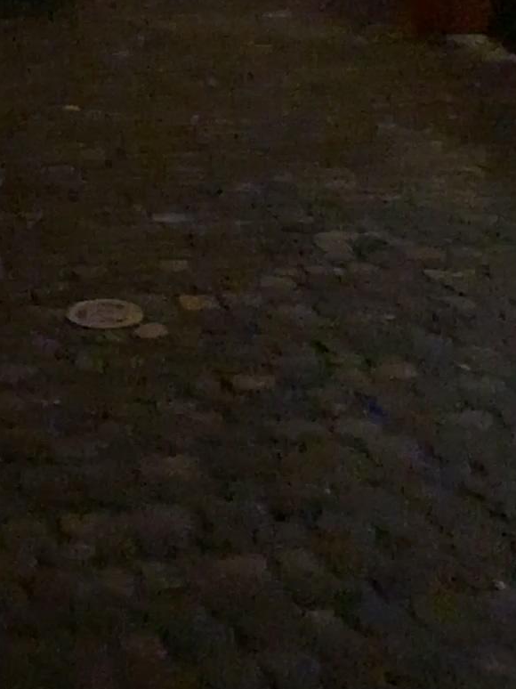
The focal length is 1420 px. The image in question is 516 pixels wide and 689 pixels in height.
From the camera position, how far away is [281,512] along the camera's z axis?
8.57ft

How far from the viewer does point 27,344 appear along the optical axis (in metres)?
3.23

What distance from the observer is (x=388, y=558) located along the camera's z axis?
2.49 meters

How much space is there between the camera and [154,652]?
2.22 m

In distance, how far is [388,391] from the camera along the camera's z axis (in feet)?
10.1

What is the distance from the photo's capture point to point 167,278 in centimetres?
362

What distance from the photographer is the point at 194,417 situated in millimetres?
2938

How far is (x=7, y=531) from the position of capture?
251cm

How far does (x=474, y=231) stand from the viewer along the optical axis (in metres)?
4.03
